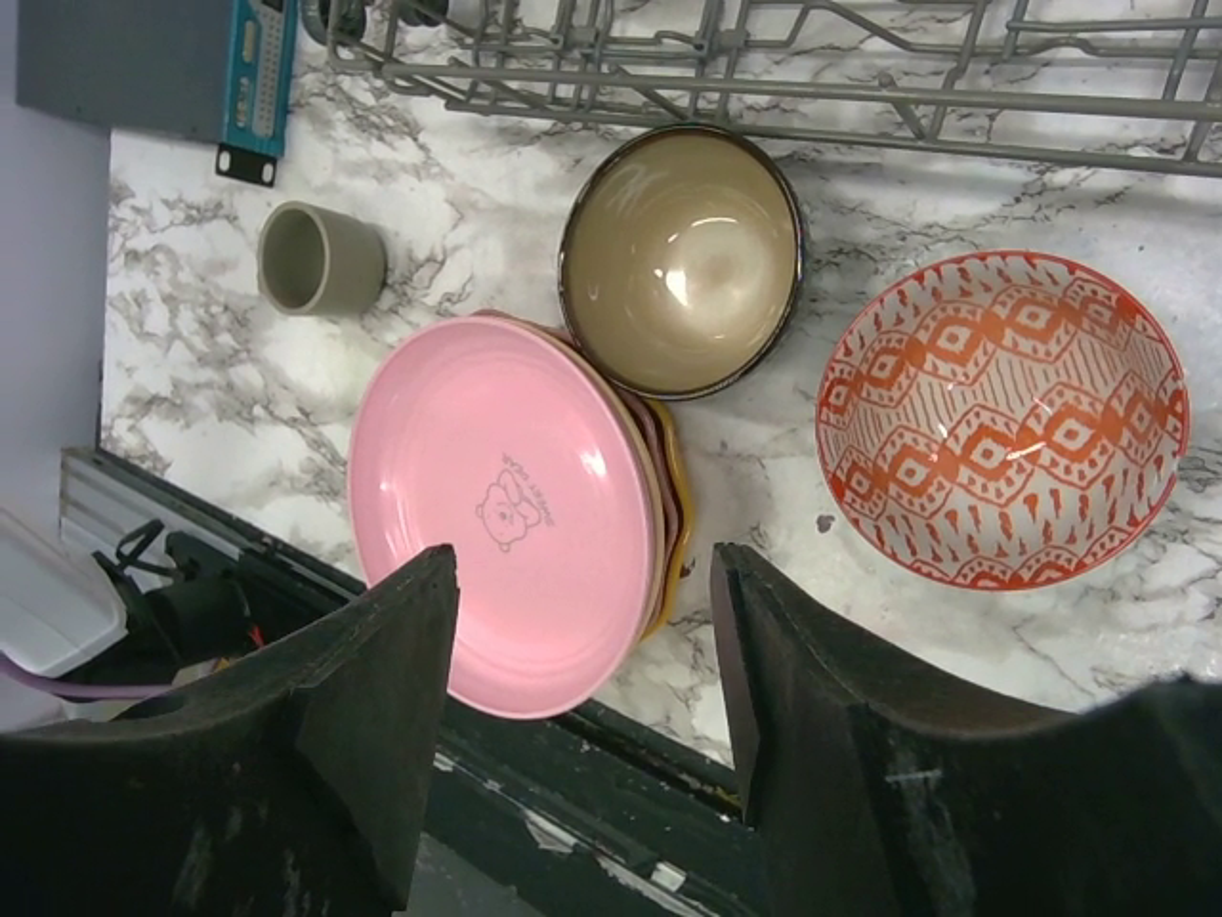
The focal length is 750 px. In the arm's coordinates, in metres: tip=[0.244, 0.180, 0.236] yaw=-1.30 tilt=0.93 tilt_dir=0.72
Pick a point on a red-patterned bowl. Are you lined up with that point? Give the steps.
Red-patterned bowl: pixel (1003, 425)
Spot straight below the gripper: (822, 488)
Error right in the picture ≈ 0.060 m
Error up in the picture ≈ 0.023 m
Picture right, in the arm's axes = (cos(yaw), sin(yaw)) = (cos(-1.30), sin(-1.30)) = (0.267, -0.964)
Picture up, in the arm's axes = (-sin(yaw), cos(yaw)) = (0.964, 0.267)
Move = error right * picture right + error up * picture up = 0.060 * (0.267, -0.964) + 0.023 * (0.964, 0.267) = (0.038, -0.052) m
New position = tip + move = (0.244, 0.180) + (0.038, -0.052) = (0.282, 0.128) m
Length of the move = sqrt(0.038^2 + (-0.052)^2) = 0.064 m
Lined up (within 0.02 m)? 0.064 >= 0.02, so no
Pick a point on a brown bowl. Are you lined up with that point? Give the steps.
Brown bowl: pixel (680, 249)
Spot straight below the gripper: (822, 488)
Error right in the picture ≈ -0.078 m
Error up in the picture ≈ 0.108 m
Picture right, in the arm's axes = (cos(yaw), sin(yaw)) = (cos(-1.30), sin(-1.30)) = (0.267, -0.964)
Picture up, in the arm's axes = (-sin(yaw), cos(yaw)) = (0.964, 0.267)
Move = error right * picture right + error up * picture up = -0.078 * (0.267, -0.964) + 0.108 * (0.964, 0.267) = (0.083, 0.104) m
New position = tip + move = (0.244, 0.180) + (0.083, 0.104) = (0.327, 0.284) m
Length of the move = sqrt(0.083^2 + 0.104^2) = 0.133 m
Lined up (within 0.02 m)? 0.133 >= 0.02, so no
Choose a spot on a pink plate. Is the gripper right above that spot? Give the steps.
Pink plate: pixel (489, 449)
Spot straight below the gripper: (822, 488)
Error right in the picture ≈ -0.174 m
Error up in the picture ≈ 0.014 m
Picture right, in the arm's axes = (cos(yaw), sin(yaw)) = (cos(-1.30), sin(-1.30)) = (0.267, -0.964)
Picture up, in the arm's axes = (-sin(yaw), cos(yaw)) = (0.964, 0.267)
Move = error right * picture right + error up * picture up = -0.174 * (0.267, -0.964) + 0.014 * (0.964, 0.267) = (-0.033, 0.171) m
New position = tip + move = (0.244, 0.180) + (-0.033, 0.171) = (0.211, 0.351) m
Length of the move = sqrt((-0.033)^2 + 0.171^2) = 0.174 m
Lined up (within 0.02 m)? 0.174 >= 0.02, so no
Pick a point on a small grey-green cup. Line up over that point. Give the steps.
Small grey-green cup: pixel (294, 277)
Spot straight below the gripper: (822, 488)
Error right in the picture ≈ -0.337 m
Error up in the picture ≈ 0.122 m
Picture right, in the arm's axes = (cos(yaw), sin(yaw)) = (cos(-1.30), sin(-1.30)) = (0.267, -0.964)
Picture up, in the arm's axes = (-sin(yaw), cos(yaw)) = (0.964, 0.267)
Move = error right * picture right + error up * picture up = -0.337 * (0.267, -0.964) + 0.122 * (0.964, 0.267) = (0.028, 0.357) m
New position = tip + move = (0.244, 0.180) + (0.028, 0.357) = (0.272, 0.537) m
Length of the move = sqrt(0.028^2 + 0.357^2) = 0.358 m
Lined up before moving (within 0.02 m)? 0.358 >= 0.02, so no
